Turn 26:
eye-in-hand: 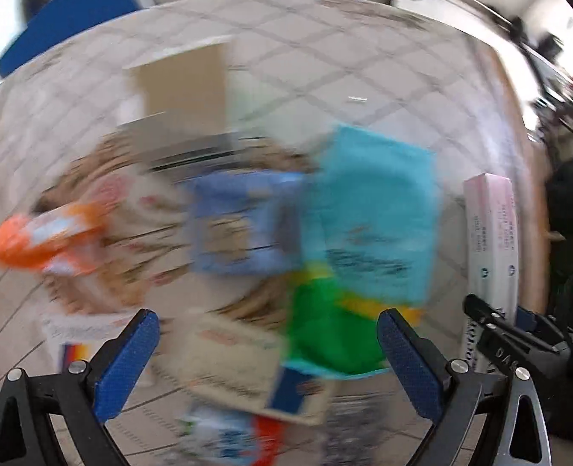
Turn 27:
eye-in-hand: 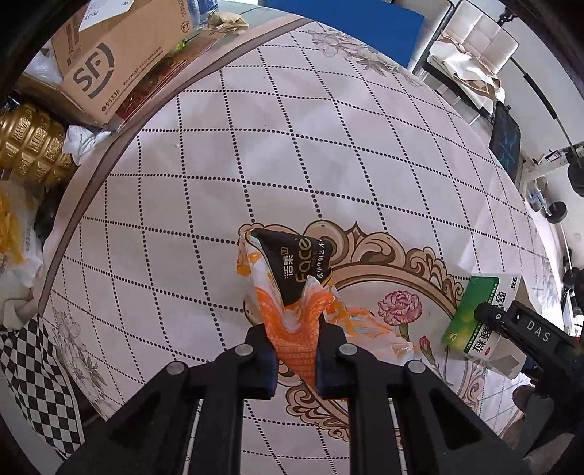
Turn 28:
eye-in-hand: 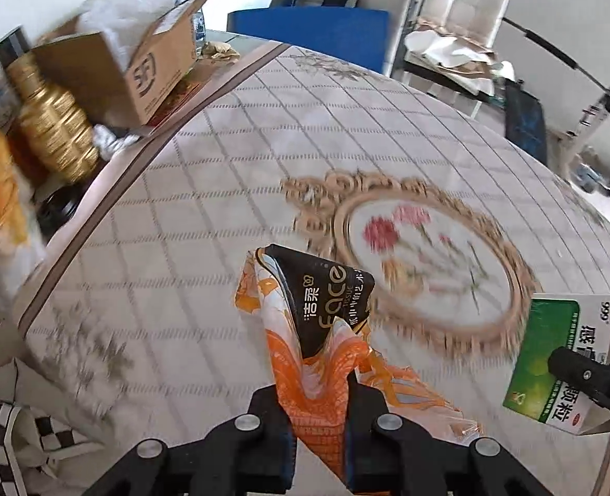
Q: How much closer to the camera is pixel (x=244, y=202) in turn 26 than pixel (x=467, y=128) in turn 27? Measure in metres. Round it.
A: 0.04
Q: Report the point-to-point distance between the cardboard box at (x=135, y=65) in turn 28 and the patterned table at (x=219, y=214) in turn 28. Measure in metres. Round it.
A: 0.23
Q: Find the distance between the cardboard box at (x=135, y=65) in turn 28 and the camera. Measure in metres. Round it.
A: 0.31
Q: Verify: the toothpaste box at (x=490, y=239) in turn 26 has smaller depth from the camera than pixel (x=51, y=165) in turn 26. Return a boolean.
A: true
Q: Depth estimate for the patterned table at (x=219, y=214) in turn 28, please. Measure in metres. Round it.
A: 0.36
